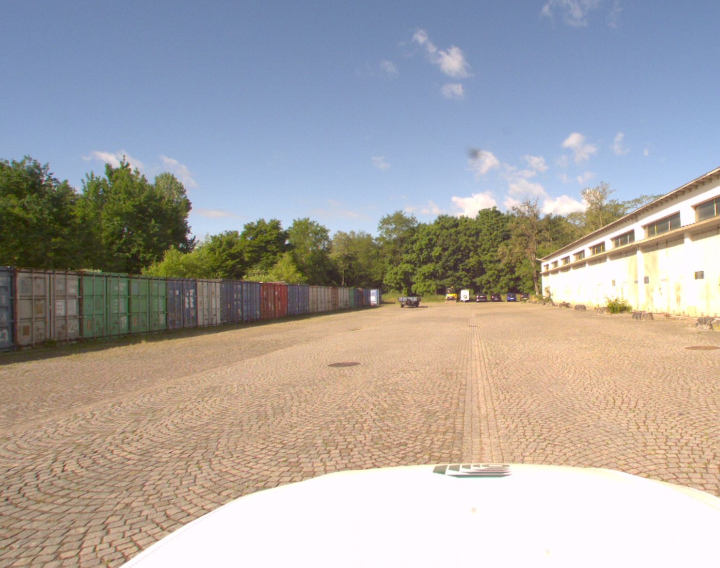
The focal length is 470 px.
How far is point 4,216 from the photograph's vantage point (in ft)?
132

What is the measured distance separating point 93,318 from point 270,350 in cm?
757

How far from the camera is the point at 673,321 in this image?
16468mm

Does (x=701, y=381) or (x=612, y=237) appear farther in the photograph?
(x=612, y=237)

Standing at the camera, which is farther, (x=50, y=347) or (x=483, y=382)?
(x=50, y=347)

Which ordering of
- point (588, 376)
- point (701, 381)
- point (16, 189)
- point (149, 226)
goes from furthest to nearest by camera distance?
1. point (149, 226)
2. point (16, 189)
3. point (588, 376)
4. point (701, 381)

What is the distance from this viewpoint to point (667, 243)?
2023 cm

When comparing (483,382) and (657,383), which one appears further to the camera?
(483,382)

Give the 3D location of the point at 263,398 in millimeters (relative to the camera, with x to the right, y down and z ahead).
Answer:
(-1410, 1800, 8024)

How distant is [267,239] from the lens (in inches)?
3053

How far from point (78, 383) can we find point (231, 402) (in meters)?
5.08

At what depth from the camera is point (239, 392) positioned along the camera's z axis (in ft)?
28.2

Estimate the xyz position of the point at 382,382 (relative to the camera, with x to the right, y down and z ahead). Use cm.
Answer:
(50, 176, 858)

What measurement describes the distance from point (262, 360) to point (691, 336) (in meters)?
11.9

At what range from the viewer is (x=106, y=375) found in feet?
40.0

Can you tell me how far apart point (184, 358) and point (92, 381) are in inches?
140

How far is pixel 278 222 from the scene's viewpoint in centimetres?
7881

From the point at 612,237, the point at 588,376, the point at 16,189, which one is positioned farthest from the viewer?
the point at 16,189

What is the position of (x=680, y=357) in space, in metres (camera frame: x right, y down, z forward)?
(6.34, 1.45, 8.14)

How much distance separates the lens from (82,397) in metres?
9.41

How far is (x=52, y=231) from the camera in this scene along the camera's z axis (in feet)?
137

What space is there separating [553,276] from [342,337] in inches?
1521

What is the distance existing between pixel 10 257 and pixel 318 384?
1609 inches
